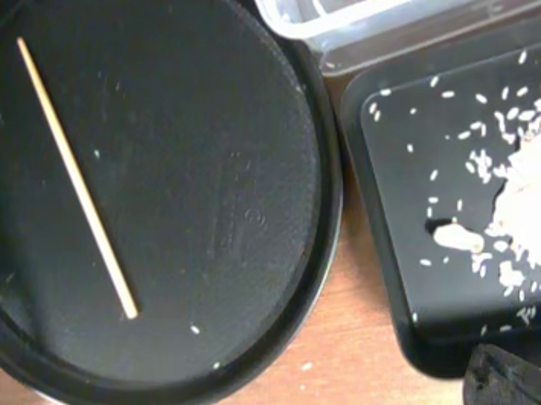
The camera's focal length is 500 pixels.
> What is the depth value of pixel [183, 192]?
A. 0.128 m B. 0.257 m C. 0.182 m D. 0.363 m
D
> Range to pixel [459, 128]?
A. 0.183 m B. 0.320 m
B
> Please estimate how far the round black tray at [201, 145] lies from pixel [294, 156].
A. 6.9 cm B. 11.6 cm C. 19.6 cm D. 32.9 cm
A
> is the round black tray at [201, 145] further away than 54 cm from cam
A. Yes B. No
B
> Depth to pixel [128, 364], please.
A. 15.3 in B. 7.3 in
A
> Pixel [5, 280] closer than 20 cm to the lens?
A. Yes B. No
B
